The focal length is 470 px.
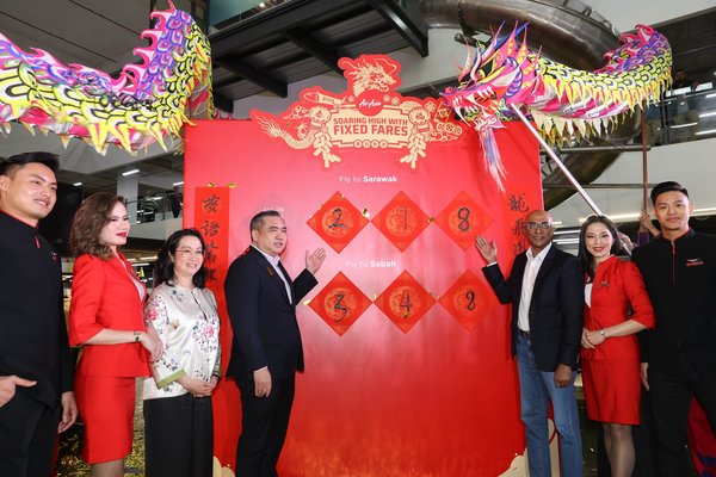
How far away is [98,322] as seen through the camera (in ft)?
6.18

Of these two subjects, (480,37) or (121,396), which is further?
(480,37)

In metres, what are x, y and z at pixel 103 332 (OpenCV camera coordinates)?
(-0.98, 0.36, 1.81)

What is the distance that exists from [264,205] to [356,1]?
150 inches

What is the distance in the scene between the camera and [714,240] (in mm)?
2189

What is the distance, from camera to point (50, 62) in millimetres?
2070

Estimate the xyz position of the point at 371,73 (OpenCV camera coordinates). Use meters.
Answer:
(0.08, -0.99, 2.81)

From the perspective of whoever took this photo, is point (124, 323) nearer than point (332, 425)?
Yes

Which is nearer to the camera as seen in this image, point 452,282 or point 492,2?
point 452,282

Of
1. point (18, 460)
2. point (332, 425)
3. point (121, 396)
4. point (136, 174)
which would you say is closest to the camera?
point (18, 460)

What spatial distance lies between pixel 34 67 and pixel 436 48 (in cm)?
590

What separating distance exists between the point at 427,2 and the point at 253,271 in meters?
3.71

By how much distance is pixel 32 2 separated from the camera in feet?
23.9

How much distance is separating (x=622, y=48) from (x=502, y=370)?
7.62 ft

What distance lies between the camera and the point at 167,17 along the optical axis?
2.47 metres

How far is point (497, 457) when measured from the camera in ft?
8.97

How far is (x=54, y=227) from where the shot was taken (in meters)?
3.96

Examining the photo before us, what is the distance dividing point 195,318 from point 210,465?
64cm

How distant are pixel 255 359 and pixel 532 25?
3.73 m

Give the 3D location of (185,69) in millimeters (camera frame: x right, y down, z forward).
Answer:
(-937, -918, 2549)

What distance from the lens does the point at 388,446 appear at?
2742 mm

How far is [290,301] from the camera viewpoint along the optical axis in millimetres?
2477

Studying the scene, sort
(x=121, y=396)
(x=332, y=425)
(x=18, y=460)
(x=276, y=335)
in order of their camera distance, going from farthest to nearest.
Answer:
(x=332, y=425)
(x=276, y=335)
(x=121, y=396)
(x=18, y=460)
